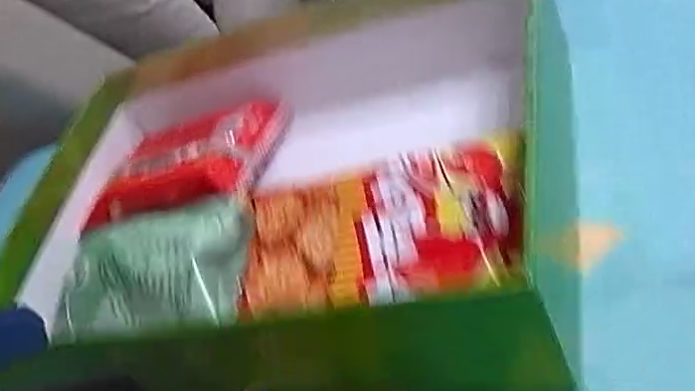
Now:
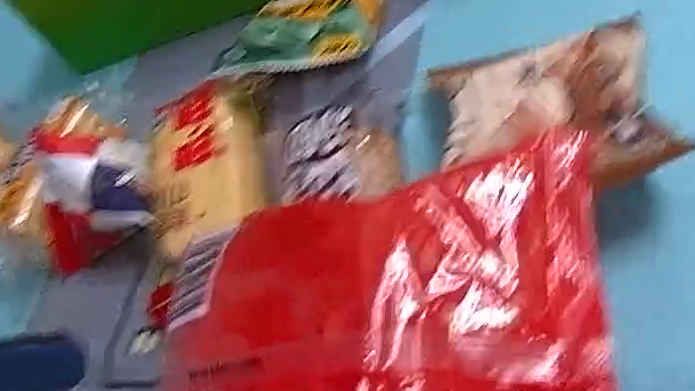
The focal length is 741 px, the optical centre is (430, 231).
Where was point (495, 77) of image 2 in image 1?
out of view
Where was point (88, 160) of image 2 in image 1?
out of view
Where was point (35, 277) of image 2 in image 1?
out of view
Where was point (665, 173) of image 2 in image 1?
out of view
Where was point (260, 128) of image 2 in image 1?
out of view
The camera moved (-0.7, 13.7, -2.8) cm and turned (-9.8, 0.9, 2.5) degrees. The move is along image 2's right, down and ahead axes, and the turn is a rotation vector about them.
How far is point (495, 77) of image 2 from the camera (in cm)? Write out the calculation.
Match in image 1: out of view, so can't triangulate
Estimated depth ≈ 21.6 cm
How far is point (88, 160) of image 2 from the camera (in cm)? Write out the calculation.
Match in image 1: out of view, so can't triangulate
Estimated depth ≈ 25.7 cm
